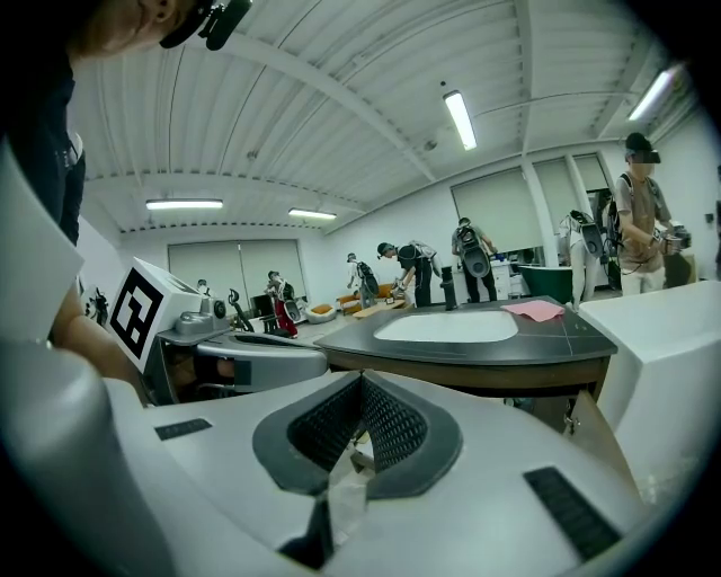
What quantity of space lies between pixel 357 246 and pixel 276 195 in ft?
8.304

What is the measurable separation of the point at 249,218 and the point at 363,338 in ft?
14.441

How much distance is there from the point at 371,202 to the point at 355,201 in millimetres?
429

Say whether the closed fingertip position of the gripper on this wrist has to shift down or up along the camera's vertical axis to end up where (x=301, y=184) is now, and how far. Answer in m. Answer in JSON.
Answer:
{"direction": "up", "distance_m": 2.005}

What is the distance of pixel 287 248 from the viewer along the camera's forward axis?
4.762m

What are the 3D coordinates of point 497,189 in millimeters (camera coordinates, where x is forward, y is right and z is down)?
(2606, 2744, -1988)

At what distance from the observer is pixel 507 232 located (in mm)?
2665

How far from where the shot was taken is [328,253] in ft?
17.918

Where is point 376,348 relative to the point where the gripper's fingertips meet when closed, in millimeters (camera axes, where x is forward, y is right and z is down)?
(348, 51, 112)

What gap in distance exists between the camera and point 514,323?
0.371 meters

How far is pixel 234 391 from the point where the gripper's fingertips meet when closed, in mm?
95

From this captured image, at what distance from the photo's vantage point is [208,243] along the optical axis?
321.4 centimetres

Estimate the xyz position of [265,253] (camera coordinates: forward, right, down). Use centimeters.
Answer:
(427.8, -261.2, -97.8)

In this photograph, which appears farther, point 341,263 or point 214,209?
point 341,263

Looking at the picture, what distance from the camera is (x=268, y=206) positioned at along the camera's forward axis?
10.793 ft

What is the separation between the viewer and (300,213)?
125.07 inches

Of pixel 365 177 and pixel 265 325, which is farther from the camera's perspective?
pixel 365 177

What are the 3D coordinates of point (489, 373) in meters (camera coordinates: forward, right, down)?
(0.261, 0.246, 0.162)

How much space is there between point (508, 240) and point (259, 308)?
543.7 centimetres

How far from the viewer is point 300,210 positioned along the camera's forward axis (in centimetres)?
311.0

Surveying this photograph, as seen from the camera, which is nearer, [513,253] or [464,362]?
[464,362]

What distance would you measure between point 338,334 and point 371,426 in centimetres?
57.9

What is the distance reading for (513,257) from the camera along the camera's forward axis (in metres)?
2.687

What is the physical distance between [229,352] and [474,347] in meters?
0.422

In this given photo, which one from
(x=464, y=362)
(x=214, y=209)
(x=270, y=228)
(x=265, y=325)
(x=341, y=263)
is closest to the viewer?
(x=464, y=362)

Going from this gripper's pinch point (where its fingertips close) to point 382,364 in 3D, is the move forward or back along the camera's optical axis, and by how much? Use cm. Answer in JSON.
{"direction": "forward", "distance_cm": 30.4}

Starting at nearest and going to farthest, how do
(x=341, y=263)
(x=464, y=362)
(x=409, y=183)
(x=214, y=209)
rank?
(x=464, y=362) → (x=214, y=209) → (x=409, y=183) → (x=341, y=263)
